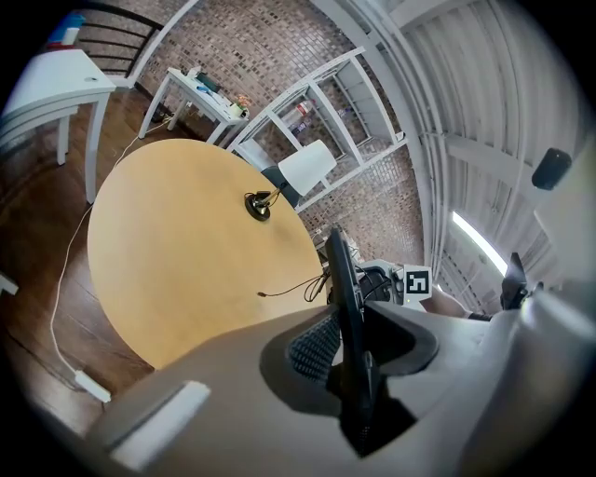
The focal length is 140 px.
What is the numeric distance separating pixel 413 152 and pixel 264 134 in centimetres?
226.7

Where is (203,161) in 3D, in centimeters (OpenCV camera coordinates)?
(-39.5, -29.9, 46.0)

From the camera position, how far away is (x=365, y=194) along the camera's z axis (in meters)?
2.191

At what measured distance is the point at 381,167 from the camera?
6.187 ft

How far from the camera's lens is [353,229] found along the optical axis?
2.672m

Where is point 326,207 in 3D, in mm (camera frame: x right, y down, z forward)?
(425, -482, 2338)

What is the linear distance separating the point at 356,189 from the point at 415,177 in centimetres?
116.8

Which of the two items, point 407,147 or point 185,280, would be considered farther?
point 407,147

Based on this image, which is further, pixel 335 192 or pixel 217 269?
pixel 335 192

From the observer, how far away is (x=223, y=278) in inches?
13.02

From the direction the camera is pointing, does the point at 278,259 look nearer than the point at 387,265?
No

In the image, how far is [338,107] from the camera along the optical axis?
4.488 ft

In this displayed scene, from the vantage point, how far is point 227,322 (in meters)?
0.274

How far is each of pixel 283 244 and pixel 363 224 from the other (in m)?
2.360

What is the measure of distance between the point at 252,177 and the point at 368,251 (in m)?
3.077

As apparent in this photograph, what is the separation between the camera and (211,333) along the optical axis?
0.763 feet

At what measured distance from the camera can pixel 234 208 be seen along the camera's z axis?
498 millimetres

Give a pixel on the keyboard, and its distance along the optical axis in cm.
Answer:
(342,279), 8.7 cm
